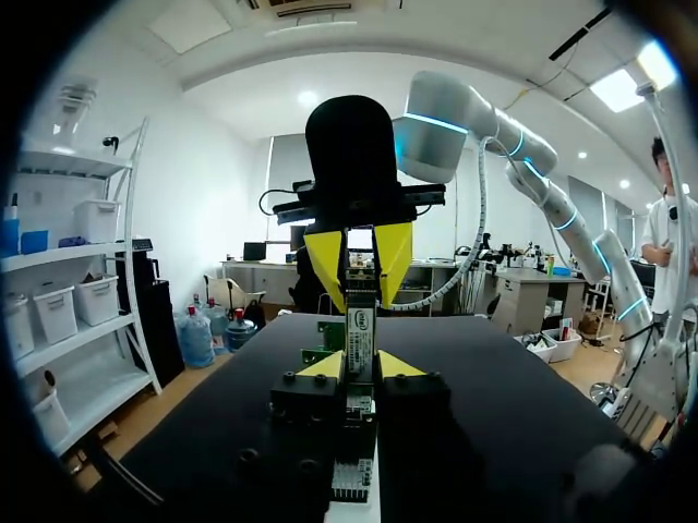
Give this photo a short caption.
Robot workspace with a black table
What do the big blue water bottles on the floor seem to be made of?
Clear plastic
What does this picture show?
A wide-angle view of a white-walled room shows a gripper with yellow fingers over a black table, with a large robot arm lit by blue rings, shelves of bins on the left and a person standing at the right.
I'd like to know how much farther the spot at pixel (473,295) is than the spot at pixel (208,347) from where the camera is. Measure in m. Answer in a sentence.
Depth-wise, the spot at pixel (473,295) exceeds the spot at pixel (208,347) by 0.90 m.
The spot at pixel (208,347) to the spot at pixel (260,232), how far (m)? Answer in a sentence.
The segment joining the spot at pixel (208,347) and the spot at pixel (260,232) has a length of 2.04 m.
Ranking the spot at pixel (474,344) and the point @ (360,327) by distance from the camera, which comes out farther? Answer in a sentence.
Out of the spot at pixel (474,344) and the point @ (360,327), the one further from the camera is the spot at pixel (474,344).
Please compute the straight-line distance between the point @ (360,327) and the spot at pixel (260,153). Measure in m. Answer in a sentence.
distance from the point @ (360,327) to the spot at pixel (260,153) is roughly 3.74 m
